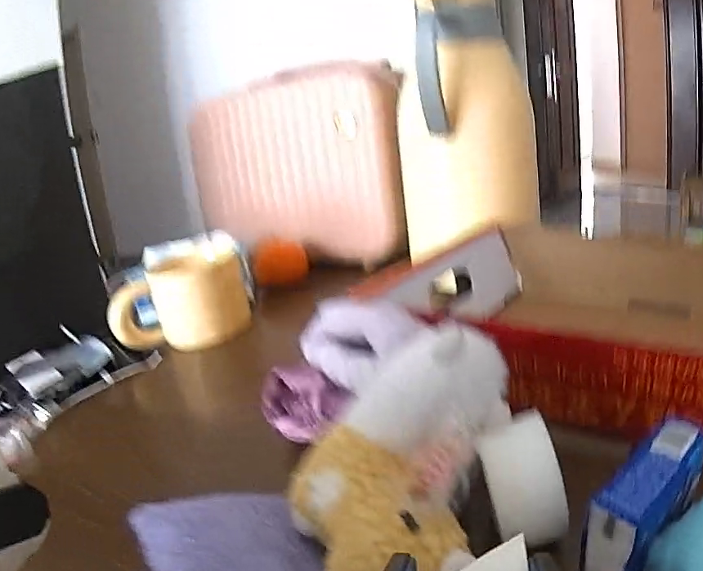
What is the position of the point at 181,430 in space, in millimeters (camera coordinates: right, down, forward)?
(-129, 102, 433)

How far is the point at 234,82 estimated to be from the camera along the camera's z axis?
3501 millimetres

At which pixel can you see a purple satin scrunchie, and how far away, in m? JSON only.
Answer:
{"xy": [295, 404], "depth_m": 0.376}

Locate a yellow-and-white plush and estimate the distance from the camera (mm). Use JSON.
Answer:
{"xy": [405, 482], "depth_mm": 234}

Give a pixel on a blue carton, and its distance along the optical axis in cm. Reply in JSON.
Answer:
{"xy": [642, 506], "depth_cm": 20.0}

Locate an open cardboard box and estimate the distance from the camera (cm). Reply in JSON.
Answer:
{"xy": [634, 368], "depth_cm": 29.7}

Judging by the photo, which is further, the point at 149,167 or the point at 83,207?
the point at 149,167

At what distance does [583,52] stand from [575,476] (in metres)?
5.074

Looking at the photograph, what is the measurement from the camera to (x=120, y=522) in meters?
0.338

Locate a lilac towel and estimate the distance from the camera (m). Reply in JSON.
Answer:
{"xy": [348, 335], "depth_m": 0.350}

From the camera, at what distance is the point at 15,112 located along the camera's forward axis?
584 millimetres

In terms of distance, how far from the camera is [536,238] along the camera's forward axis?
0.554m

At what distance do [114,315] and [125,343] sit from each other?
0.101 ft

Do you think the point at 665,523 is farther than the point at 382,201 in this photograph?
No

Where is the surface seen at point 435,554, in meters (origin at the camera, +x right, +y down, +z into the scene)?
(0.029, 0.097, 0.205)

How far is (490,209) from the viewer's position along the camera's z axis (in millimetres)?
580

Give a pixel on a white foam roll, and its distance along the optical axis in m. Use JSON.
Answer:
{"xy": [528, 482], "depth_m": 0.234}

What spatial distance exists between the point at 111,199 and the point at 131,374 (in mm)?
4369

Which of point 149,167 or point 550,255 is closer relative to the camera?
point 550,255

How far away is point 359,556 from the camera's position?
21.3cm

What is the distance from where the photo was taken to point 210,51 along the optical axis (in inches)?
138.82

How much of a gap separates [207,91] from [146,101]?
0.615 m

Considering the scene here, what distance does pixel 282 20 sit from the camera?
317.7 cm
